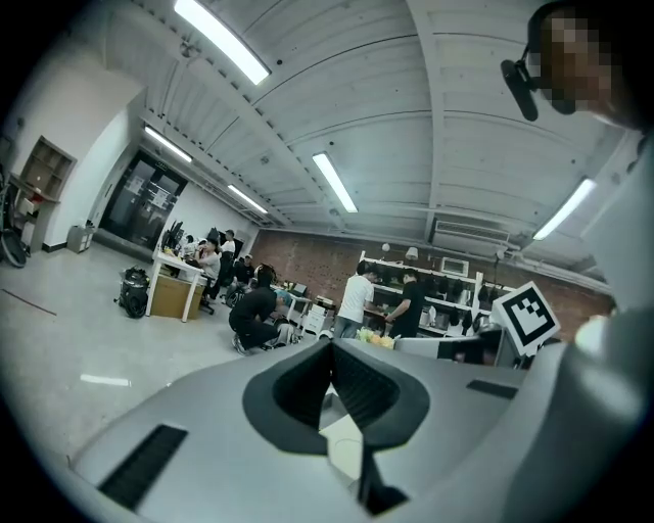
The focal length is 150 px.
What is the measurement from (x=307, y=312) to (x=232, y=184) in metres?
3.457

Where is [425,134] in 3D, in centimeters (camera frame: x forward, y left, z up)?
(119.1, -106.2, 137.5)

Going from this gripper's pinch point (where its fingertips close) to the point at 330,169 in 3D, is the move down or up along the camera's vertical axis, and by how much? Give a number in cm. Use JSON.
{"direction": "up", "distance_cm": 124.0}

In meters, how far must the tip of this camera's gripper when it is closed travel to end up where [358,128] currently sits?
2.125

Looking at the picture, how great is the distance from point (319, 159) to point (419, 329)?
8.958ft

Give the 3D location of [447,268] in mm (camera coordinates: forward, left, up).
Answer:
(2068, -1904, -95)

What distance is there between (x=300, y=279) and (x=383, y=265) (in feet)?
7.555

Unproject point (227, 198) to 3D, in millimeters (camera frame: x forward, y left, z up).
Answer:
(3934, 2955, 1899)

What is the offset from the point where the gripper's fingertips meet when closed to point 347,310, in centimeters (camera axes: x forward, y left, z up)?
(195.6, -28.9, -61.2)

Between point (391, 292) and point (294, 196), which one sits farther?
point (294, 196)

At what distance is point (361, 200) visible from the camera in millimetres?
2823

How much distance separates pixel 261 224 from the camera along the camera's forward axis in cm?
487.3

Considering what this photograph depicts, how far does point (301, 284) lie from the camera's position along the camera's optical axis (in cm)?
401.2

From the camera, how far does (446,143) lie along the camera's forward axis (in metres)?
1.167

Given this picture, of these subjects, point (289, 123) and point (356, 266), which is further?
point (356, 266)

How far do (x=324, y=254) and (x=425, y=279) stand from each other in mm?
2496

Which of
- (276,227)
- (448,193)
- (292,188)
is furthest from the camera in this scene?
(276,227)

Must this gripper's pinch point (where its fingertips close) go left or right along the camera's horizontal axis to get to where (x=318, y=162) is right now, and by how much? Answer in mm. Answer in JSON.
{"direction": "left", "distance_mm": 110}

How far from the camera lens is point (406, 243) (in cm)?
302.5

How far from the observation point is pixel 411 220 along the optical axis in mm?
2803

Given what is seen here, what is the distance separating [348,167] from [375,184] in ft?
1.694

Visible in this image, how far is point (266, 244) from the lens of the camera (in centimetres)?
522.4

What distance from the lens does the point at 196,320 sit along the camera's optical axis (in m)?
1.746

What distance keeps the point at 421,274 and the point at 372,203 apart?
1.542m

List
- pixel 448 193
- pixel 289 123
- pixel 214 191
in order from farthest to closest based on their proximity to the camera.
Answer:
pixel 214 191 > pixel 448 193 > pixel 289 123

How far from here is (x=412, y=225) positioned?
2936 mm
